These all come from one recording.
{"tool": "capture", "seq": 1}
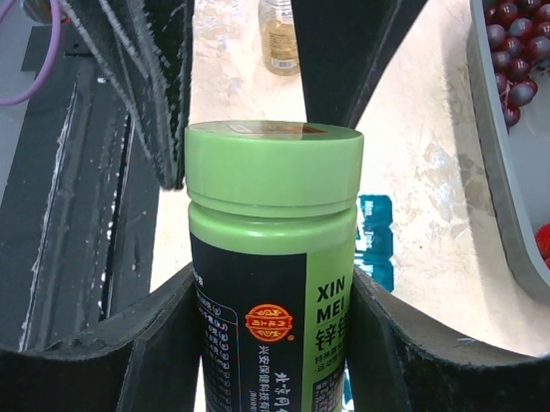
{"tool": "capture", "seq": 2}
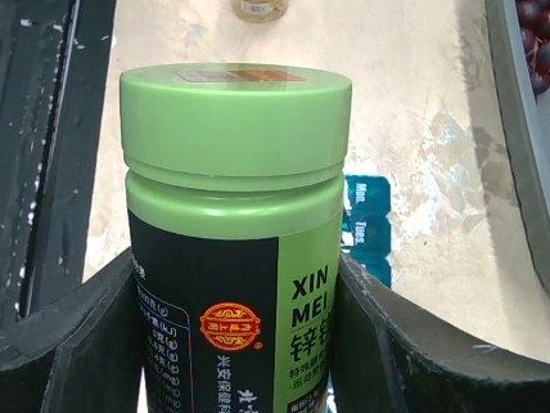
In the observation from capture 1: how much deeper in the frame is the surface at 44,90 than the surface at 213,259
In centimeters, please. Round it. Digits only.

33

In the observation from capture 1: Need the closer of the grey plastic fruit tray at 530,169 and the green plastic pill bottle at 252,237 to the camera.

green plastic pill bottle

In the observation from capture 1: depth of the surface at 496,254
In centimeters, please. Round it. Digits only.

34

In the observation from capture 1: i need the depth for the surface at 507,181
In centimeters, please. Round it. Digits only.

30

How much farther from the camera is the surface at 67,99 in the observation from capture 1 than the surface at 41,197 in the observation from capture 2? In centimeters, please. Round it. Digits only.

6

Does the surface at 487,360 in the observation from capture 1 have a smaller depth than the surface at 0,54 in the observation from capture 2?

Yes.

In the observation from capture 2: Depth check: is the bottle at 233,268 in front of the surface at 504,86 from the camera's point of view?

Yes.

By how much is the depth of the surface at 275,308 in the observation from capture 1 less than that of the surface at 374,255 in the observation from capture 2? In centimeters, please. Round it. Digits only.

23

